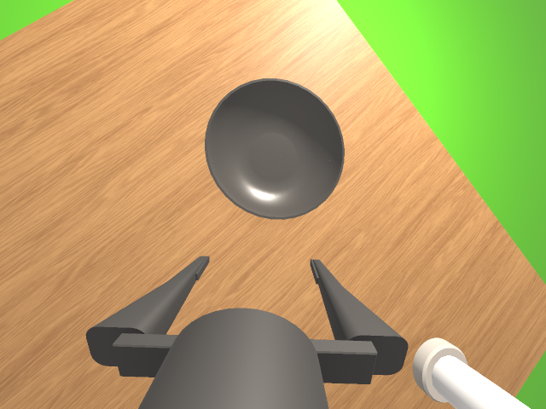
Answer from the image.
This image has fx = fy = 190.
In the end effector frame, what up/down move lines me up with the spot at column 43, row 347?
down: 13.6 centimeters
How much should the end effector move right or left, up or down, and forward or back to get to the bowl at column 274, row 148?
right: 1.1 centimeters, up: 9.4 centimeters, forward: 15.2 centimeters
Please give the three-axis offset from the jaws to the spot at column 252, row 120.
left: 2.0 centimeters, up: 13.2 centimeters, forward: 15.1 centimeters
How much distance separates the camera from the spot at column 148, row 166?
approx. 25.6 centimeters
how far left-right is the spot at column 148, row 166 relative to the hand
left: 15.7 centimeters
